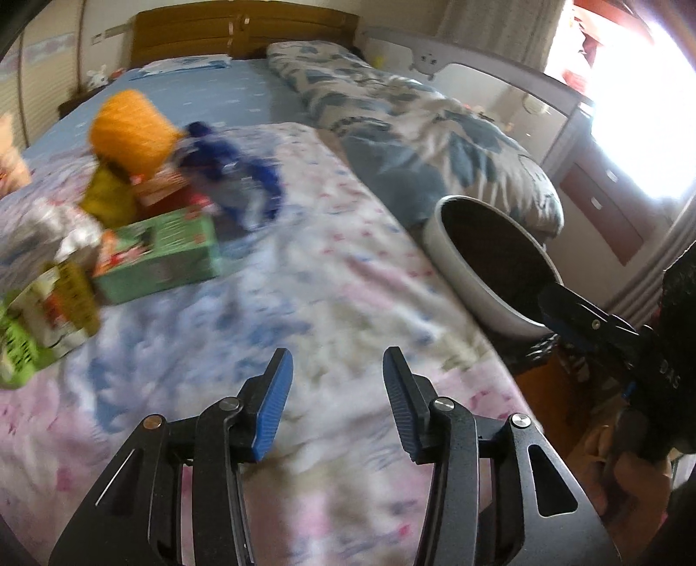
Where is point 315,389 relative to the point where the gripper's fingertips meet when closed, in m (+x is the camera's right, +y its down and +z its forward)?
(-0.011, 0.022, 0.011)

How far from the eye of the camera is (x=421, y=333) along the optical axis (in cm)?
17.9

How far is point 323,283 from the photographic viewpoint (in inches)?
7.46

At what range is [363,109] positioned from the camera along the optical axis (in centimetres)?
43.6

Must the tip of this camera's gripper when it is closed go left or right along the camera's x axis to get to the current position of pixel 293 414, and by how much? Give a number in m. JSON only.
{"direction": "left", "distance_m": 0.022}

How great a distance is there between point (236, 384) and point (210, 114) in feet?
2.445

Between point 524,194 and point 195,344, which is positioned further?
point 524,194

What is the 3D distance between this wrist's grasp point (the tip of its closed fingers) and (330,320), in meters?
0.044

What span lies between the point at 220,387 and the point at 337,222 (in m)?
0.166

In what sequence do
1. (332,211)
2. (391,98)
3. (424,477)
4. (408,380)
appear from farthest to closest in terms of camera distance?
1. (391,98)
2. (332,211)
3. (424,477)
4. (408,380)

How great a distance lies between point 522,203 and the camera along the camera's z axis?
40.3 centimetres

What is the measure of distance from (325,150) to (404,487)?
0.366 meters

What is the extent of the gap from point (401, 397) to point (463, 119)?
68.9 centimetres

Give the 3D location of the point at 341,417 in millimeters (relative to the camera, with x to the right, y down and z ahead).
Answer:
(3, 71, 133)

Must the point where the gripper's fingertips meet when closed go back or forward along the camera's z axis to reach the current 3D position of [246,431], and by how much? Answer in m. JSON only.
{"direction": "back", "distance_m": 0.063}

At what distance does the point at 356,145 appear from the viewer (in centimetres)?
36.3

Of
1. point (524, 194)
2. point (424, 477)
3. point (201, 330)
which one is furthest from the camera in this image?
point (524, 194)

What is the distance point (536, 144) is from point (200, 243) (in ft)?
3.355

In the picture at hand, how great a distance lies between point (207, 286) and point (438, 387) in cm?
16.6

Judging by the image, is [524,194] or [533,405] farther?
[533,405]

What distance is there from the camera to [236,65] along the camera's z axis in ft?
3.959

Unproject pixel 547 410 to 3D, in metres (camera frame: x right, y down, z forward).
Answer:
(1.003, 0.588, 0.865)

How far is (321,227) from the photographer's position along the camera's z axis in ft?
0.739

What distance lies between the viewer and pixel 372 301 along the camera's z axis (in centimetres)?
18.8

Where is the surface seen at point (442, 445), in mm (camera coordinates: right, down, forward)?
(30, 44, 60)

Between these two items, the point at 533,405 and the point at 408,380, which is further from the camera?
the point at 533,405

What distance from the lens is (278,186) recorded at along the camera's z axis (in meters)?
0.184
